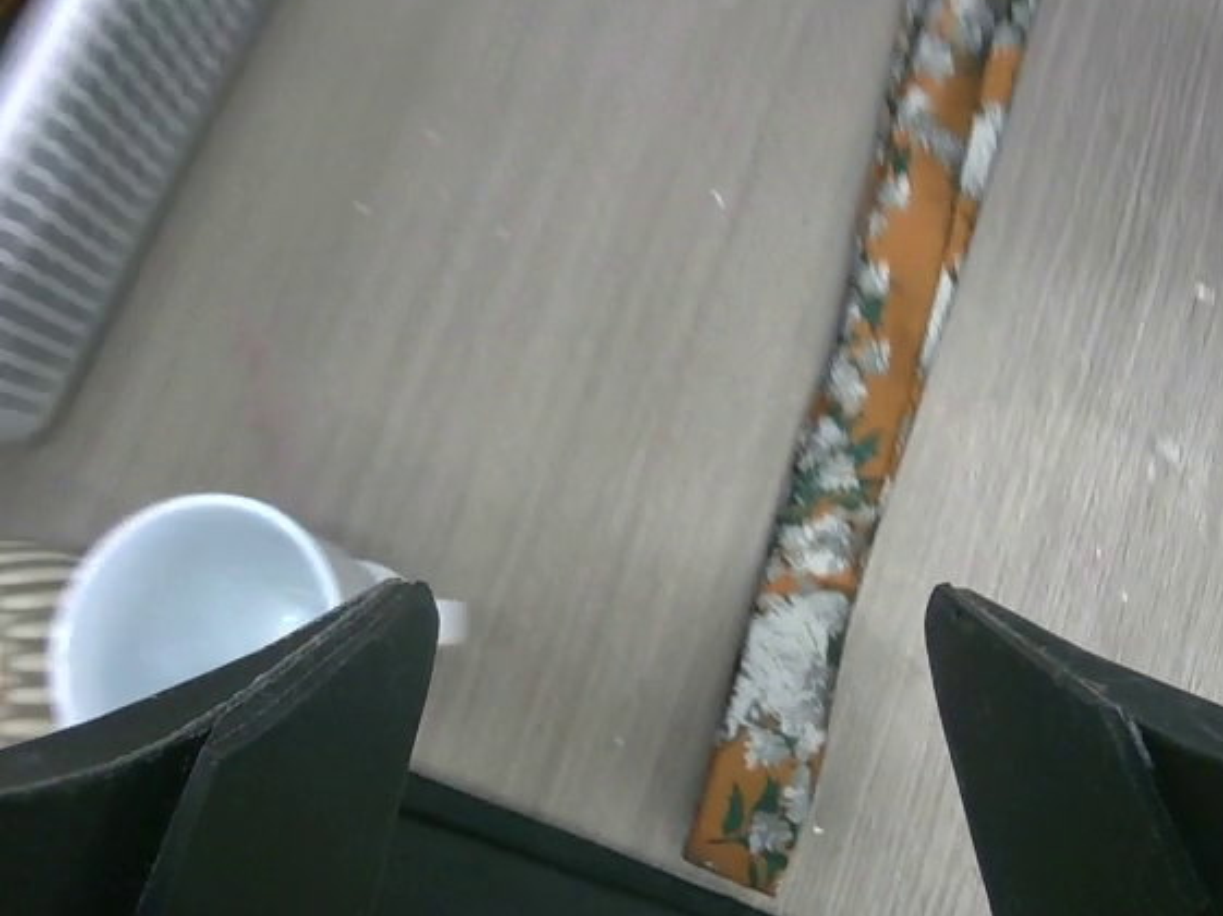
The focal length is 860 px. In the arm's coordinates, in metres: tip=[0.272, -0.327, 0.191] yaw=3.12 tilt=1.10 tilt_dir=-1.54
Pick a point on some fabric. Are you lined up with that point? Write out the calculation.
Fabric: at (966, 22)
Going straight down, the gripper lands at: (735, 652)
Gap right in the image ≈ 0.100 m
Gap up in the image ≈ 0.254 m
Image right, in the arm's axes = (cos(yaw), sin(yaw)) = (cos(3.12), sin(3.12)) = (-1.000, 0.022)
Image up, in the arm's axes = (-sin(yaw), cos(yaw)) = (-0.022, -1.000)
Move = gap right * image right + gap up * image up = 0.100 * (-1.000, 0.022) + 0.254 * (-0.022, -1.000) = (-0.106, -0.252) m
Target = tip + move = (0.272, -0.327) + (-0.106, -0.252) = (0.166, -0.579) m
Distance to move = sqrt((-0.106)^2 + (-0.252)^2) = 0.273 m
Lined up (within 0.02 m)? 0.273 >= 0.02, so no
